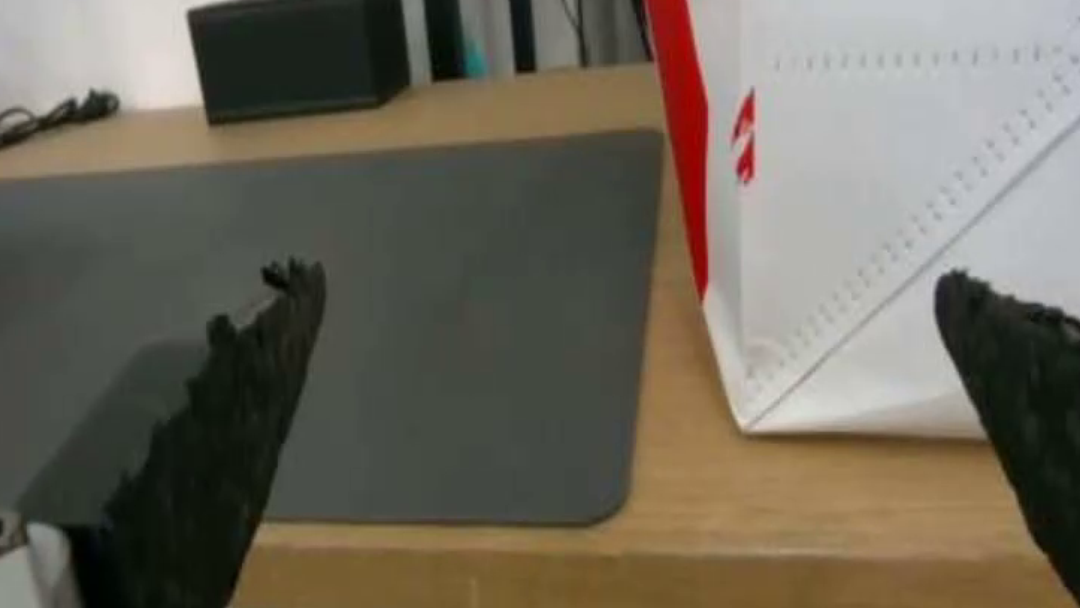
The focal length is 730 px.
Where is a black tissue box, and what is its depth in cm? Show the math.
Position in the image: (303, 51)
Edges: (197, 65), (405, 39)
Size in the image = √((405 − 197)² + (65 − 39)²) = 210 px
Physical size ≈ 22.7 cm
Distance = focal length × physical size ÷ size in the image = 730 × 22.7 ÷ 210 = 78.9 cm
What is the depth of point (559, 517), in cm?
24.1
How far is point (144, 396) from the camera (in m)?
0.089
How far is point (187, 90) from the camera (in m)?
0.948
